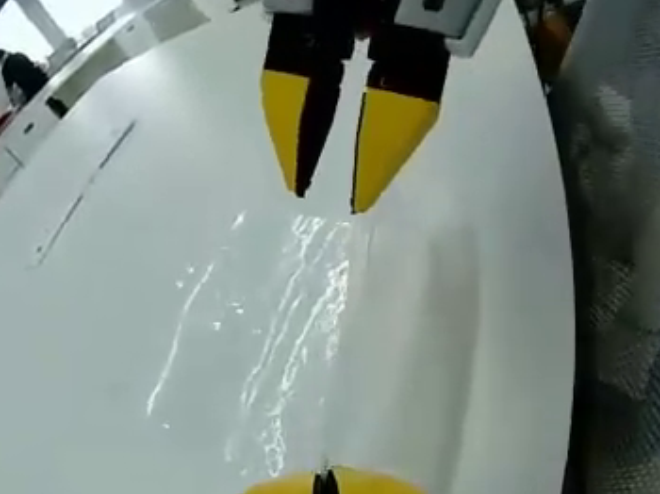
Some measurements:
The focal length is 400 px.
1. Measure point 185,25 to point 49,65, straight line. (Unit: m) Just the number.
1.917
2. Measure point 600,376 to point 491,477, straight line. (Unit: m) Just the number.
0.076
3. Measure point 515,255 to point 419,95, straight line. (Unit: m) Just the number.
0.128
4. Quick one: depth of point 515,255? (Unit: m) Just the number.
0.216
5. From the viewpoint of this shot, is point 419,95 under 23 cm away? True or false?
True
